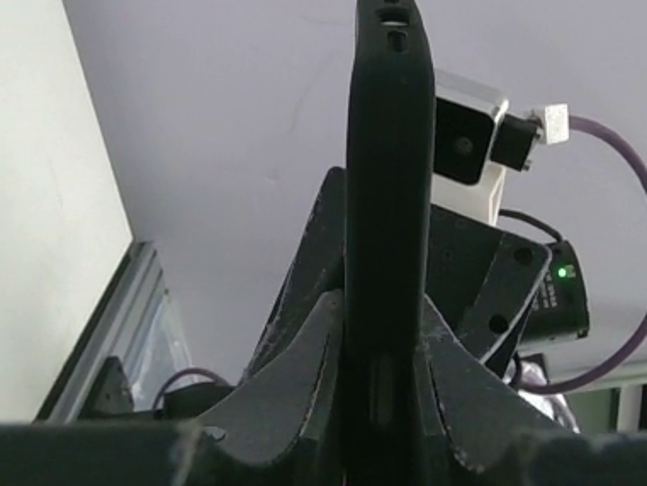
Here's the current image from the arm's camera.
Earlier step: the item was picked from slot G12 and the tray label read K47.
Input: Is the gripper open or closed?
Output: Closed on an object
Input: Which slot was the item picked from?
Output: The item was picked from slot G12.
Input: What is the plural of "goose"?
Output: Geese
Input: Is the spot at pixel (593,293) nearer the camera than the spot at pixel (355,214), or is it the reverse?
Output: spot at pixel (355,214)
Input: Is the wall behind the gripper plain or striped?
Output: Plain
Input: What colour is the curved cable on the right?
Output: Purple
